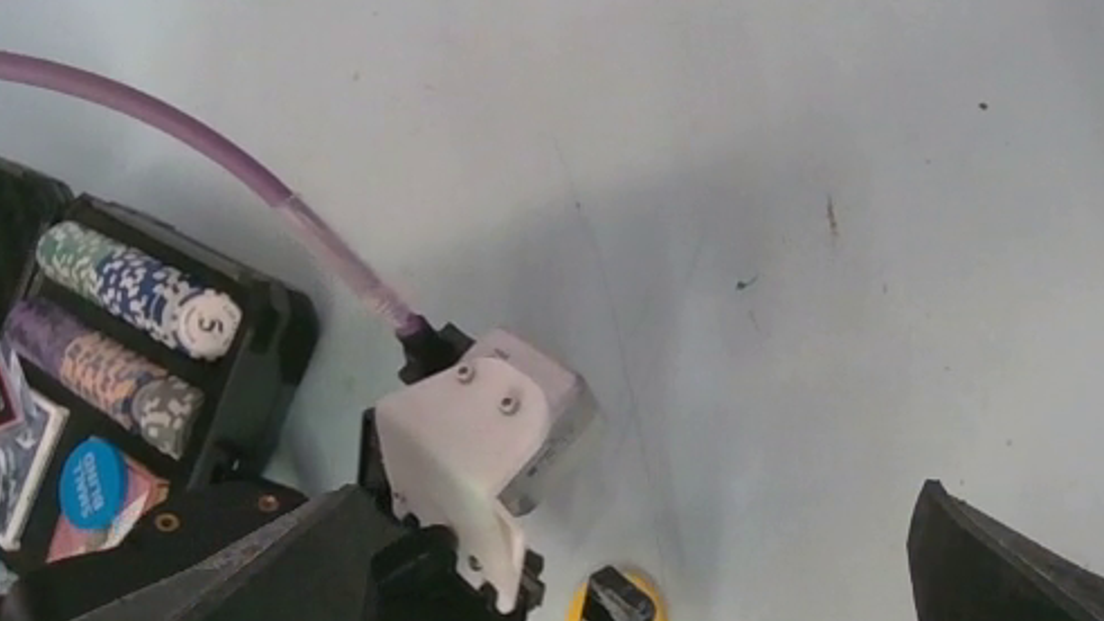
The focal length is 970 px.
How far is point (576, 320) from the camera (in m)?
0.48
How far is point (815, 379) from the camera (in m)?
0.42
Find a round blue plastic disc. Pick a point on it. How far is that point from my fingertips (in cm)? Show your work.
Where the fingertips would meet: at (633, 513), depth ≈ 14.9 cm
Round blue plastic disc: at (97, 469), depth ≈ 53.1 cm
Ahead = object depth − fingertip depth = 53.1 − 14.9 = 38.2 cm
Right of the fingertips ≈ -30.0 cm
Down from the fingertips ≈ 1.9 cm
Straight-line distance = √(ahead² + right² + down²) = √(38.2² + (-30.0)² + 1.9²) = 48.6 cm
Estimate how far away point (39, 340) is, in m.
0.57
